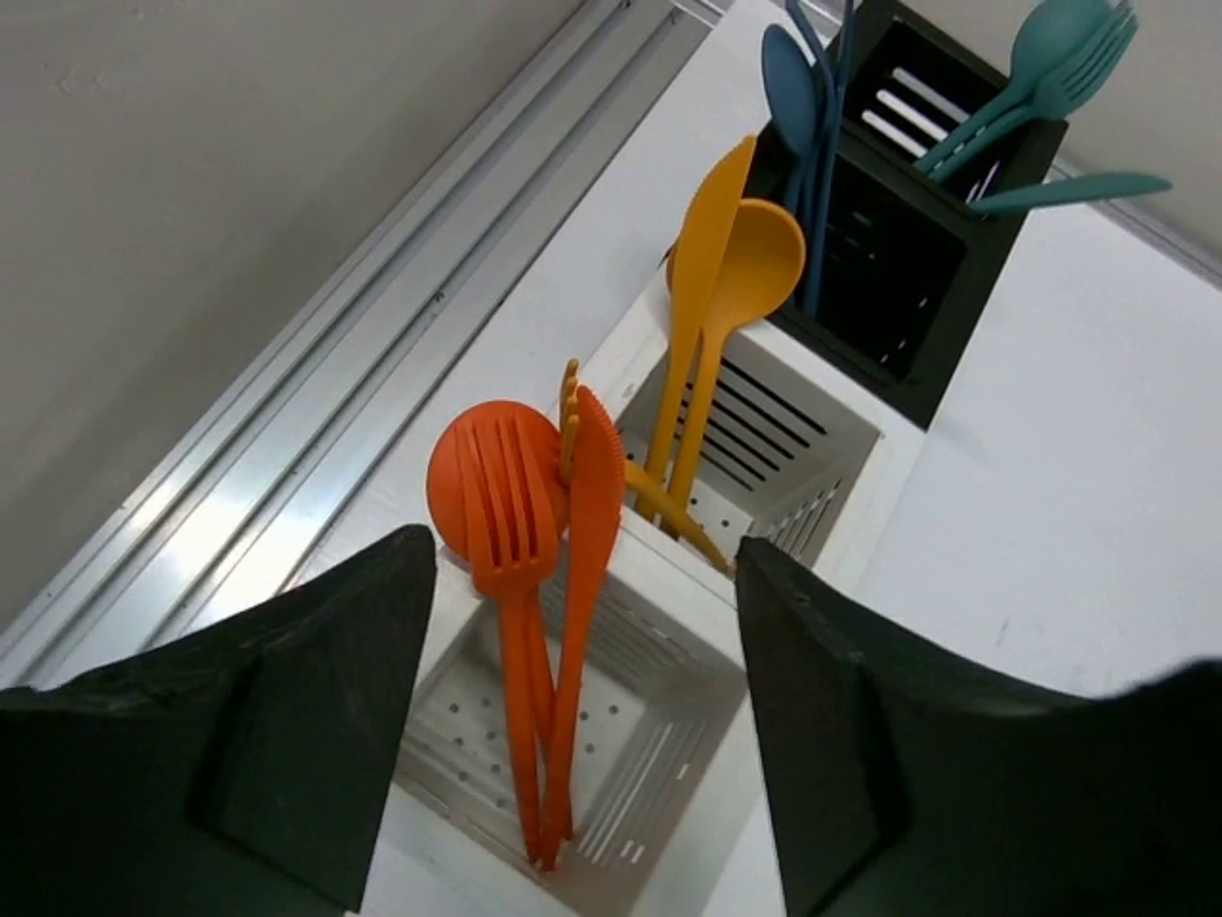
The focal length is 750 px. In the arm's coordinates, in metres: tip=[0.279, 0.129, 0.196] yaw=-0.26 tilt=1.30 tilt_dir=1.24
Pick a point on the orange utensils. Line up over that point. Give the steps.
Orange utensils: pixel (526, 554)
Spot straight below the gripper: (542, 601)
Error right in the image: about -0.006 m
Error up in the image: about 0.008 m
Image right, in the arm's axes = (cos(yaw), sin(yaw)) = (cos(-0.26), sin(-0.26)) = (0.966, -0.257)
Image up, in the arm's axes = (-sin(yaw), cos(yaw)) = (0.257, 0.966)
Move = error right * image right + error up * image up = -0.006 * (0.966, -0.257) + 0.008 * (0.257, 0.966) = (-0.004, 0.009) m
Target = tip + move = (0.279, 0.129) + (-0.004, 0.009) = (0.275, 0.138) m
Length of the move = sqrt((-0.004)^2 + 0.009^2) = 0.010 m
Lined up before moving (within 0.02 m)? 0.010 < 0.02, so yes
